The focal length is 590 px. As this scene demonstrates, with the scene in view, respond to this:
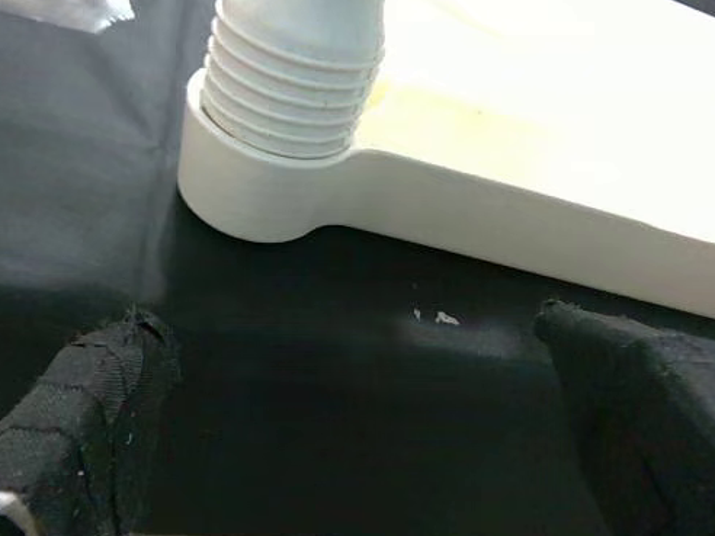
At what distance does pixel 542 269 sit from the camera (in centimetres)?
21.7

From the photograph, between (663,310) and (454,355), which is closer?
(454,355)

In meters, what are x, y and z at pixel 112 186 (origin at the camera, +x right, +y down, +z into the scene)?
(-0.075, -0.025, 0.176)

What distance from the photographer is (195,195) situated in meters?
0.178

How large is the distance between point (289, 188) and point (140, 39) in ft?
0.384

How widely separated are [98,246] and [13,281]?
2.4 cm

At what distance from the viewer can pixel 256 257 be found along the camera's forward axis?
0.589 ft

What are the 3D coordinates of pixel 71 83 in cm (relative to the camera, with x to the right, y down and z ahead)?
(-10.0, -6.5, 20.1)

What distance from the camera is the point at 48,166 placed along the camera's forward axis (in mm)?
171

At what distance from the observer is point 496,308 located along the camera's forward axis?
0.666 feet

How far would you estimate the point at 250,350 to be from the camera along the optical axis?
16.3cm

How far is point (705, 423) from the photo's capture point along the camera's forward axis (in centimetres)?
6.9

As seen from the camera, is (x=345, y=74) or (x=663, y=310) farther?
(x=663, y=310)

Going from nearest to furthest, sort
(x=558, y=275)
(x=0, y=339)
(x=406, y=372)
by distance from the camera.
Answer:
(x=0, y=339), (x=406, y=372), (x=558, y=275)

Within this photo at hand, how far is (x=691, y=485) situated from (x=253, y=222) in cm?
13.5

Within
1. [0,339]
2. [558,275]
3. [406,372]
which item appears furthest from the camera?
[558,275]

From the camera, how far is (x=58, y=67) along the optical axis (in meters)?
0.204

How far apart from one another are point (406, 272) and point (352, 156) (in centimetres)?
4.7

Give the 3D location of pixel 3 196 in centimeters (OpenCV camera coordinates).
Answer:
(-9.9, -2.0, 15.7)

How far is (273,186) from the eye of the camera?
6.65 inches

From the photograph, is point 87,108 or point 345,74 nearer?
point 345,74

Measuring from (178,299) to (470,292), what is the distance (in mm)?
99

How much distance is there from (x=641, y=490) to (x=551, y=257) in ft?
0.467
